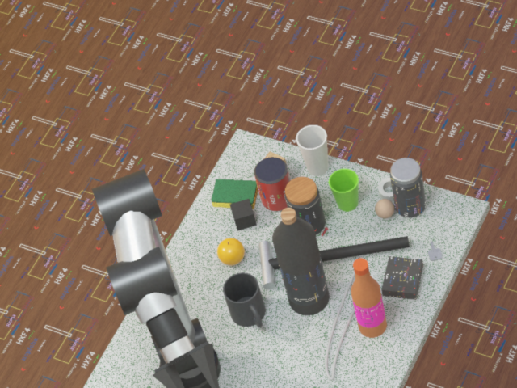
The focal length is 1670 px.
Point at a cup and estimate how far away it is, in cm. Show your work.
Location: (313, 149)
Opposite edges: (311, 125), (313, 174)
Apparent size = sqrt((313 - 311)^2 + (174 - 125)^2) = 49 px
Real size: about 11.5 cm
Distance from the camera = focal length * real size / apparent size = 1670 * 11.5 / 49 = 391.9 cm
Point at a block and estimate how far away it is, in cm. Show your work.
Location: (243, 214)
Opposite edges: (239, 201), (247, 227)
Apparent size = sqrt((247 - 239)^2 + (227 - 201)^2) = 27 px
Real size: about 6.1 cm
Distance from the camera = focal length * real size / apparent size = 1670 * 6.1 / 27 = 377.3 cm
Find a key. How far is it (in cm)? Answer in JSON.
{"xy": [435, 253], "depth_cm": 357.8}
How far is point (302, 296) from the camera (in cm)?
347.9
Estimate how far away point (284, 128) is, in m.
5.065
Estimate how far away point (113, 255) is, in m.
4.886
